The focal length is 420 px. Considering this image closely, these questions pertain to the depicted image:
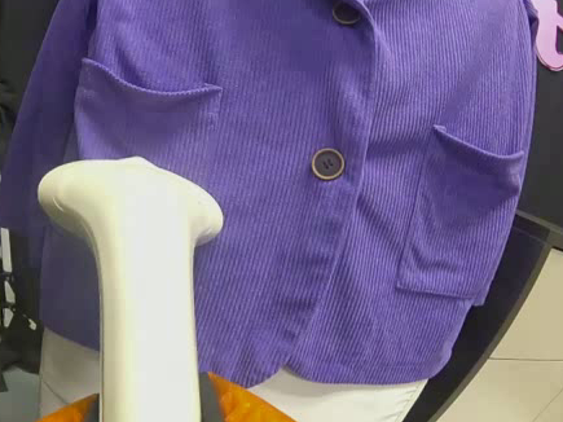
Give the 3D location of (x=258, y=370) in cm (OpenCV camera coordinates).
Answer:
(-1.2, 14.0, 30.7)

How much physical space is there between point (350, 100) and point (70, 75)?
0.703 ft

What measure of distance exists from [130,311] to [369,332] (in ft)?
0.828

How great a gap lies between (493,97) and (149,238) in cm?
32.2

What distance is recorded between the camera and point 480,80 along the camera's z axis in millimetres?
319

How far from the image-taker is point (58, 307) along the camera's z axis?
28.6 cm

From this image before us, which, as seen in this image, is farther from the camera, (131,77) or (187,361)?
(131,77)

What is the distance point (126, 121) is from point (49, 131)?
0.322 feet

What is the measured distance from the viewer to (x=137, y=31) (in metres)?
0.263

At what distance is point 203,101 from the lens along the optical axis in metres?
0.275

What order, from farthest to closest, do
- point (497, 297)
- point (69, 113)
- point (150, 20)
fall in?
1. point (497, 297)
2. point (69, 113)
3. point (150, 20)

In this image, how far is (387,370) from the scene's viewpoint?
1.142ft

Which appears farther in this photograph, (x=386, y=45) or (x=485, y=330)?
(x=485, y=330)

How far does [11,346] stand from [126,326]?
134.8 cm

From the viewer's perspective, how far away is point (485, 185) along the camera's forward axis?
319 millimetres

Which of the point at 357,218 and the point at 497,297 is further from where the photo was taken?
the point at 497,297

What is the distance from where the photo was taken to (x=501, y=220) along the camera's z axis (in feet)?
1.109

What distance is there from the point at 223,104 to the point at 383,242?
0.162m

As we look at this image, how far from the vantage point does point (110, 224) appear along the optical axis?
0.464 ft

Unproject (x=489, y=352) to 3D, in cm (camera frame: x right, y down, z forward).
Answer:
(25.1, 17.5, 41.9)

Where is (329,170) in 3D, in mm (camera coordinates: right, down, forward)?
(34, -32, 291)

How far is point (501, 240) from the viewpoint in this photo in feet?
1.126

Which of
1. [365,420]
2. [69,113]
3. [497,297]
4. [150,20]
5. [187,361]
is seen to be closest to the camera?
[187,361]
